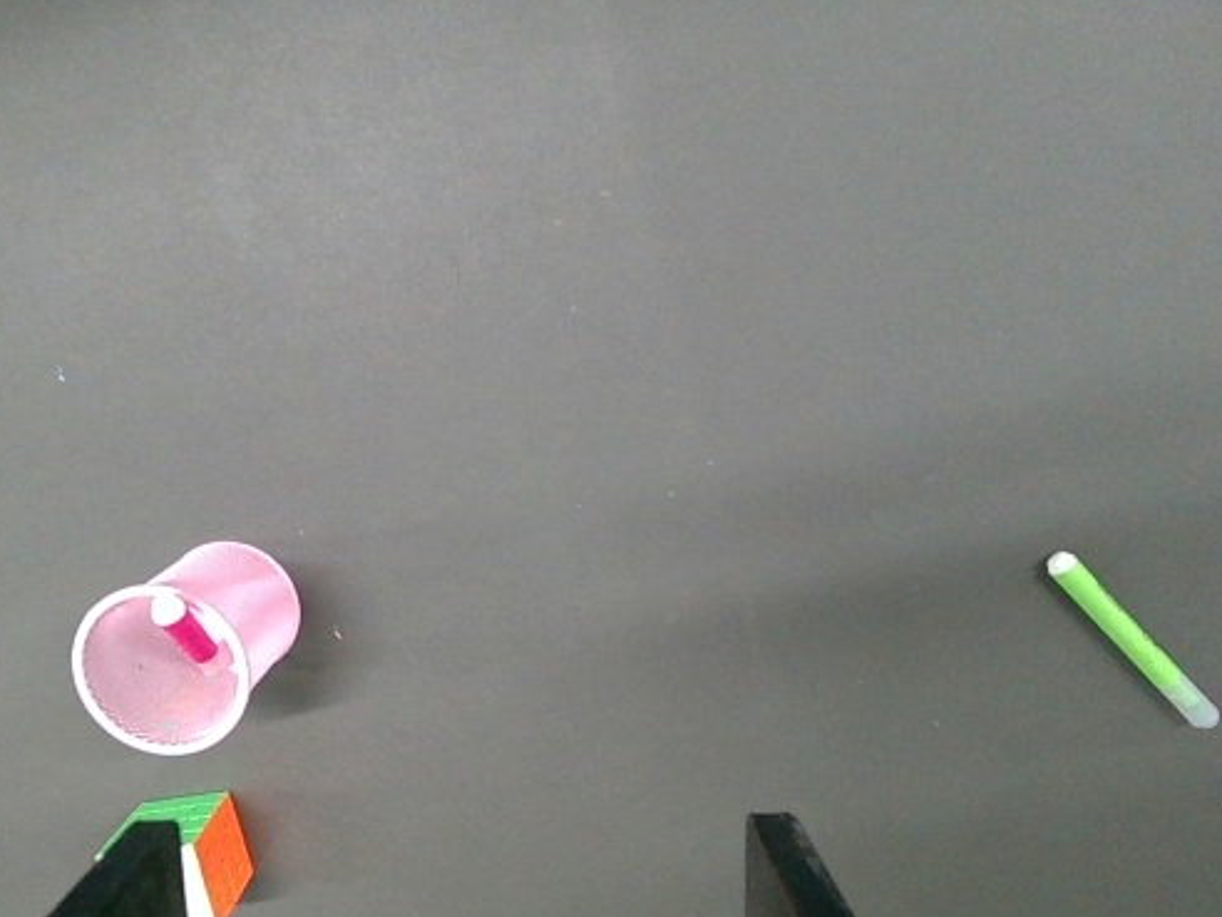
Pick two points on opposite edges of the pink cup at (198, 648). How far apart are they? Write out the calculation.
Actual size ~ 12.4 cm
Opposite edges: (88, 710), (296, 594)
Apparent size = sqrt((296 - 88)**2 + (710 - 594)**2) = 238 px
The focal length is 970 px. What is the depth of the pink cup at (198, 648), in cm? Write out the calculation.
Distance from the camera = focal length * actual size / apparent size = 970 * 12.4 / 238 = 50.5 cm
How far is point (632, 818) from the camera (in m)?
0.58
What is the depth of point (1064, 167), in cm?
47.1
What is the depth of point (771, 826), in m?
0.15
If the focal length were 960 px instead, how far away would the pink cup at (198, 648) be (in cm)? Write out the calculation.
Distance from the camera = focal length * actual size / apparent size = 960 * 12.4 / 238 = 50.0 cm
